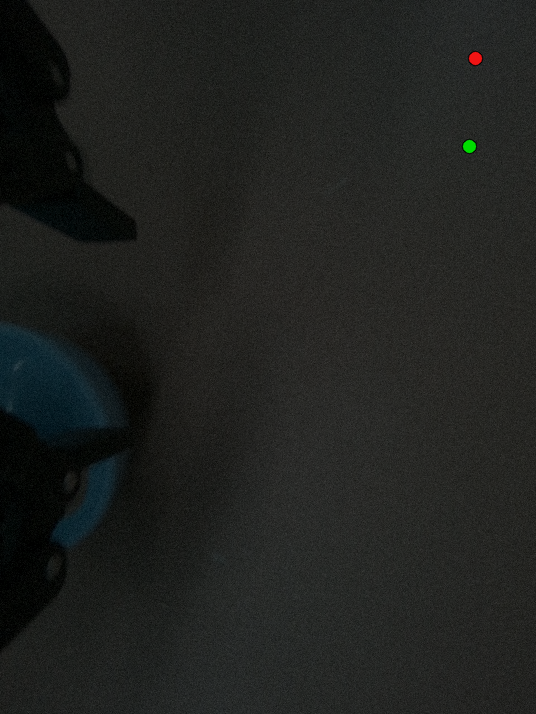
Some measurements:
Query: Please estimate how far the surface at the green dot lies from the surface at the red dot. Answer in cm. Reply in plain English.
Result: ~4.0 cm
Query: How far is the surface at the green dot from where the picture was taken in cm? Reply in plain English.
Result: Close to 21.7 cm.
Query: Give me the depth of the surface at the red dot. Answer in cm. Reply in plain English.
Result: The surface at the red dot sits about 21.0 cm away.
